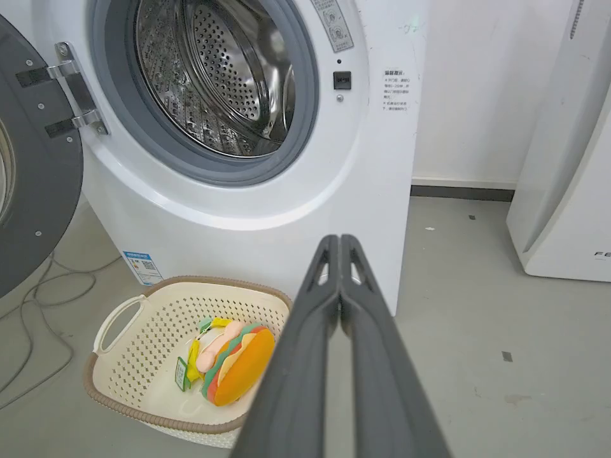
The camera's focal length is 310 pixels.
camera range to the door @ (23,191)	47 cm
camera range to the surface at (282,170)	50 cm
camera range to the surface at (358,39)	35 cm
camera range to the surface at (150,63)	57 cm
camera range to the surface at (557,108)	56 cm
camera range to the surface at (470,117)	81 cm
